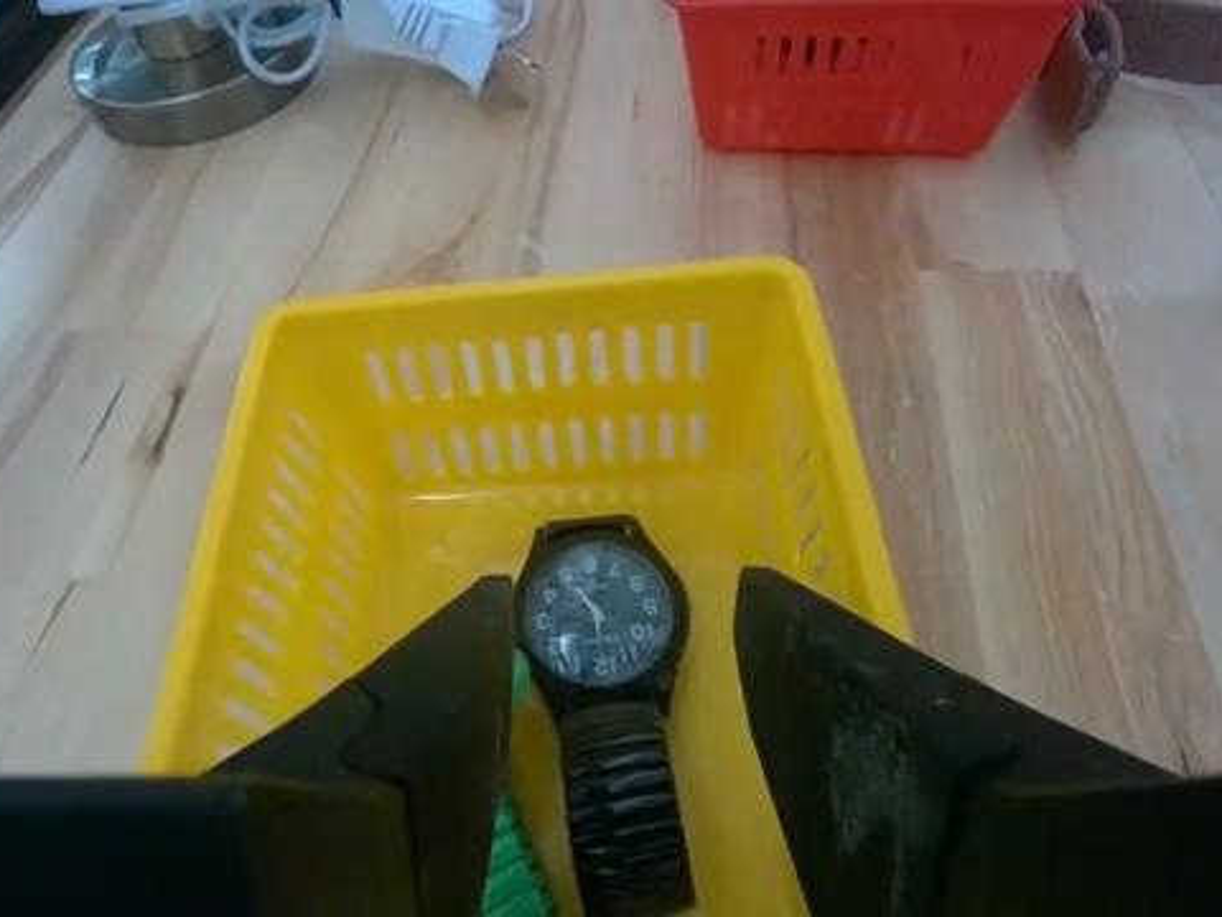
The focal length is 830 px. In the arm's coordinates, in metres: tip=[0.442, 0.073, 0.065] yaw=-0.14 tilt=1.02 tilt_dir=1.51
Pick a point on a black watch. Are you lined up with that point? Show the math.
Black watch: at (599, 612)
Spot straight below the gripper: (651, 740)
Offset right in the image ≈ -0.009 m
Offset up in the image ≈ 0.027 m
Image right, in the arm's axes = (cos(yaw), sin(yaw)) = (cos(-0.14), sin(-0.14)) = (0.990, -0.140)
Image up, in the arm's axes = (-sin(yaw), cos(yaw)) = (0.140, 0.990)
Move = offset right × image right + offset up × image up = -0.009 × (0.990, -0.140) + 0.027 × (0.140, 0.990) = (-0.005, 0.028) m
Target = tip + move = (0.442, 0.073) + (-0.005, 0.028) = (0.437, 0.101) m
Distance to move = √((-0.005)² + 0.028²) = 0.028 m
Lined up (within 0.02 m)? 0.028 ≥ 0.02, so no
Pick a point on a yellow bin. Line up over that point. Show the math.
Yellow bin: at (324, 510)
Spot straight below the gripper: (651, 740)
Offset right in the image ≈ -0.067 m
Offset up in the image ≈ 0.050 m
Image right, in the arm's axes = (cos(yaw), sin(yaw)) = (cos(-0.14), sin(-0.14)) = (0.990, -0.140)
Image up, in the arm's axes = (-sin(yaw), cos(yaw)) = (0.140, 0.990)
Move = offset right × image right + offset up × image up = -0.067 × (0.990, -0.140) + 0.050 × (0.140, 0.990) = (-0.059, 0.059) m
Target = tip + move = (0.442, 0.073) + (-0.059, 0.059) = (0.383, 0.132) m
Distance to move = √((-0.059)² + 0.059²) = 0.083 m
Lined up to begin with (within 0.02 m)? 0.083 ≥ 0.02, so no
